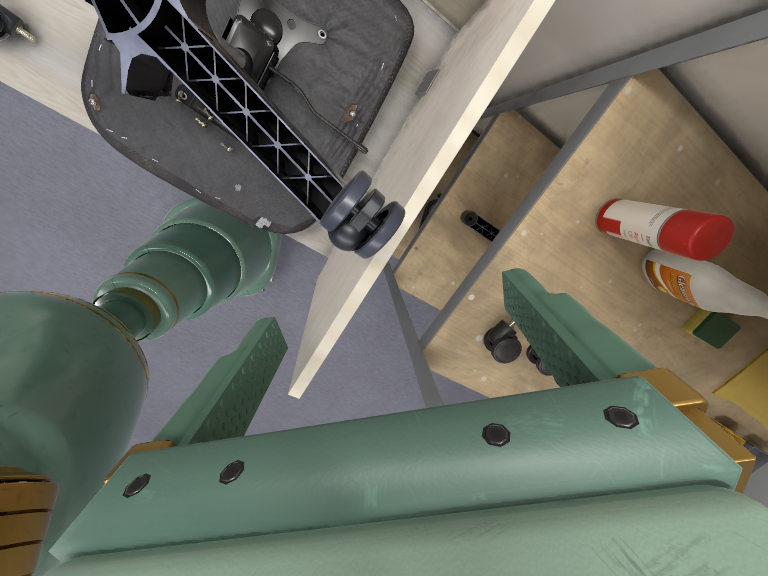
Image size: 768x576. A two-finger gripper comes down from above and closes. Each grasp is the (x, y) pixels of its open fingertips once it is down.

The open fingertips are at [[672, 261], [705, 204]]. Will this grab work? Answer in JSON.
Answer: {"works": true}

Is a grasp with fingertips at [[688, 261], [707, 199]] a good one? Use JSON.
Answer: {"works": true}

